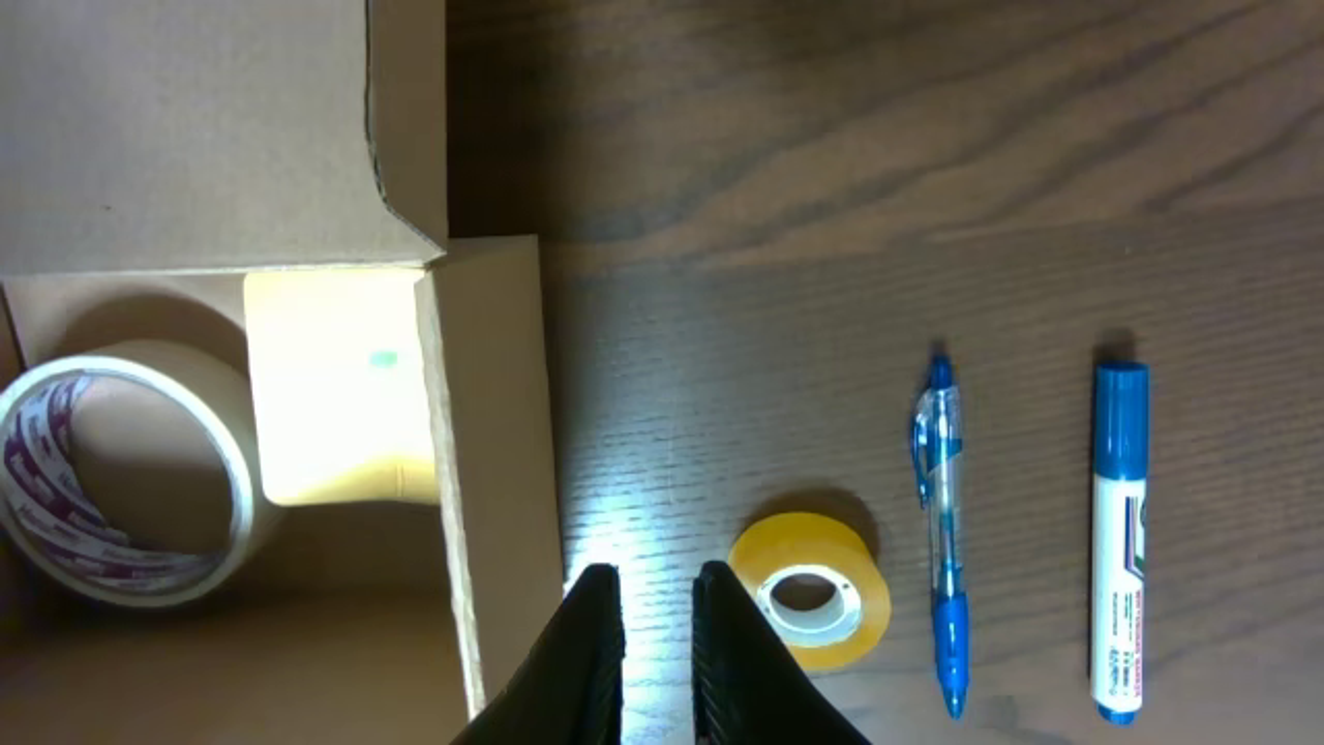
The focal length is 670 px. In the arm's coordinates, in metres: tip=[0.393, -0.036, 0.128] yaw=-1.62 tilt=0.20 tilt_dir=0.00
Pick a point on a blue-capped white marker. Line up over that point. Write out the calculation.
Blue-capped white marker: pixel (1120, 375)
Where the gripper would land: (661, 378)
Gap right in the picture: about 0.148 m
Gap up in the picture: about 0.006 m
Picture right, in the arm's axes = (cos(yaw), sin(yaw)) = (cos(-1.62), sin(-1.62)) = (-0.049, -0.999)
Picture up, in the arm's axes = (-sin(yaw), cos(yaw)) = (0.999, -0.049)
Move = gap right * picture right + gap up * picture up = 0.148 * (-0.049, -0.999) + 0.006 * (0.999, -0.049) = (-0.001, -0.148) m
New position = tip + move = (0.393, -0.036) + (-0.001, -0.148) = (0.392, -0.184) m
Length of the move = sqrt((-0.001)^2 + (-0.148)^2) = 0.148 m
Lined up to begin with (within 0.02 m)? 0.148 >= 0.02, so no
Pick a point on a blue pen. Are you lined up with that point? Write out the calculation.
Blue pen: pixel (936, 431)
Where the gripper would land: (661, 378)
Gap right in the picture: about 0.093 m
Gap up in the picture: about -0.015 m
Picture right, in the arm's axes = (cos(yaw), sin(yaw)) = (cos(-1.62), sin(-1.62)) = (-0.049, -0.999)
Picture up, in the arm's axes = (-sin(yaw), cos(yaw)) = (0.999, -0.049)
Move = gap right * picture right + gap up * picture up = 0.093 * (-0.049, -0.999) + (-0.015) * (0.999, -0.049) = (-0.020, -0.092) m
New position = tip + move = (0.393, -0.036) + (-0.020, -0.092) = (0.373, -0.128) m
Length of the move = sqrt((-0.020)^2 + (-0.092)^2) = 0.094 m
Lined up (within 0.02 m)? 0.094 >= 0.02, so no
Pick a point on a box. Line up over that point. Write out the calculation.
Box: pixel (222, 127)
Where the gripper would land: (661, 378)
Gap right in the picture: about -0.083 m
Gap up in the picture: about 0.070 m
Picture right, in the arm's axes = (cos(yaw), sin(yaw)) = (cos(-1.62), sin(-1.62)) = (-0.049, -0.999)
Picture up, in the arm's axes = (-sin(yaw), cos(yaw)) = (0.999, -0.049)
Move = gap right * picture right + gap up * picture up = -0.083 * (-0.049, -0.999) + 0.070 * (0.999, -0.049) = (0.074, 0.079) m
New position = tip + move = (0.393, -0.036) + (0.074, 0.079) = (0.467, 0.043) m
Length of the move = sqrt(0.074^2 + 0.079^2) = 0.108 m
Lined up to begin with (within 0.02 m)? 0.108 >= 0.02, so no
